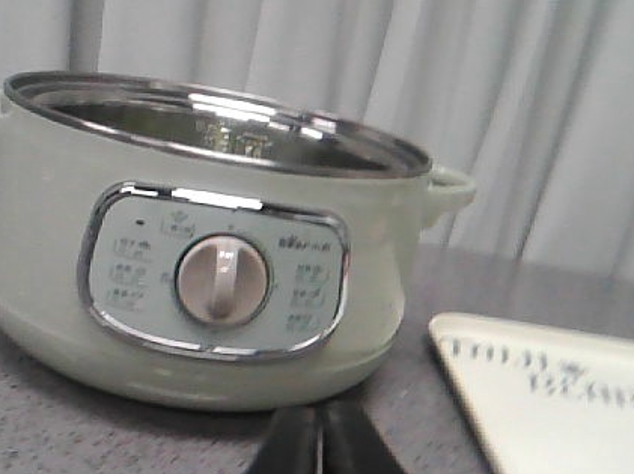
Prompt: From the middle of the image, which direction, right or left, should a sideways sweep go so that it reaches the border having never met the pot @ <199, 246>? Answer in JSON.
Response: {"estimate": "right"}

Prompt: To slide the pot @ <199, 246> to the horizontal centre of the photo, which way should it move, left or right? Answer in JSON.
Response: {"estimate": "right"}

